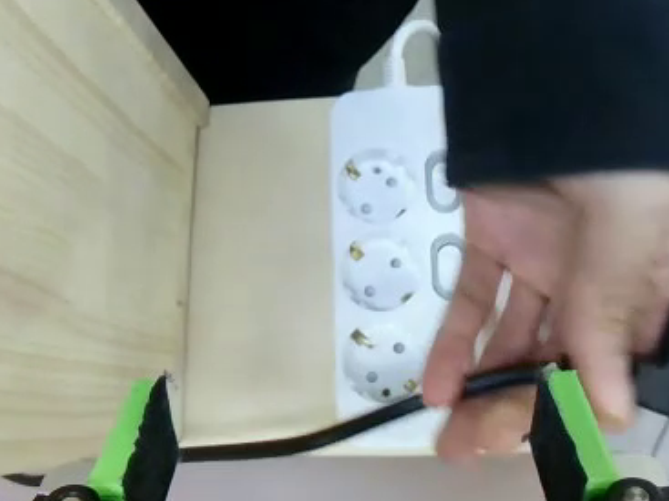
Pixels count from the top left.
Query: If I'm looking through this camera, how far away is the spot at pixel (336,257)? (in inches) Roughly is fine. Answer in JSON.
Result: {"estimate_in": 12}
Query: Estimate the camera's range to the spot at pixel (22,296). (in inches) Roughly is fine. Answer in JSON.
Result: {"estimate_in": 8}
Query: whats closer to the camera the power strip at (387,250) or the spot at pixel (529,480)
Answer in JSON.
Result: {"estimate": "power strip at (387,250)"}
Query: How far does the camera sit from the spot at pixel (241,449)? (in inches) Roughly is fine. Answer in JSON.
Result: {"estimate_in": 13}
